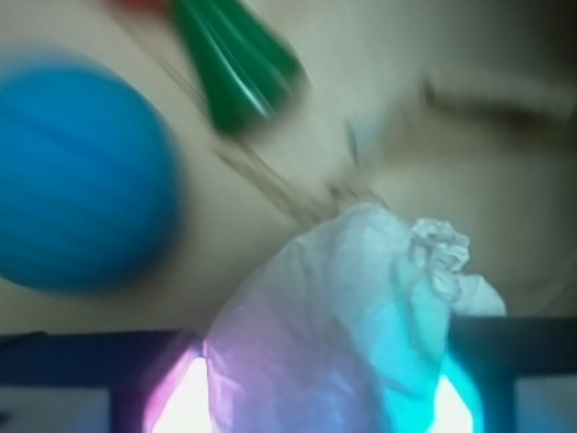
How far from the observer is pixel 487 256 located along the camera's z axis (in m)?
0.104

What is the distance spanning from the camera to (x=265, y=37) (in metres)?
0.084

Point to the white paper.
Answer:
(335, 356)

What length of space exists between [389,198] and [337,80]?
1.14 inches

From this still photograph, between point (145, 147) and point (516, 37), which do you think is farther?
point (516, 37)

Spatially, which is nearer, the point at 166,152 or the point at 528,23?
the point at 166,152

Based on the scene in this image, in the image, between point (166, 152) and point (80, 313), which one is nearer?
point (166, 152)

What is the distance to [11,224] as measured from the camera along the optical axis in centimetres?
6.5

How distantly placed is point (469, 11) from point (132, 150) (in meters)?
0.081

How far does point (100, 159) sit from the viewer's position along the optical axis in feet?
0.221

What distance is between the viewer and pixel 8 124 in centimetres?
6.3

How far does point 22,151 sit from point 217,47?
39mm

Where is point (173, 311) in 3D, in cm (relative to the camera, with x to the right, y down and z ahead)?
(-2.6, 2.1, 10.1)

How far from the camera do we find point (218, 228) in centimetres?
10.1

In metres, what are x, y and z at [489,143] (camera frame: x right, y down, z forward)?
(0.045, -0.016, 0.100)

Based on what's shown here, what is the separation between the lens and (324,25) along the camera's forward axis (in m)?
0.099

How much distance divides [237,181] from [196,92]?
0.021 metres

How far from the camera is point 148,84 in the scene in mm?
97
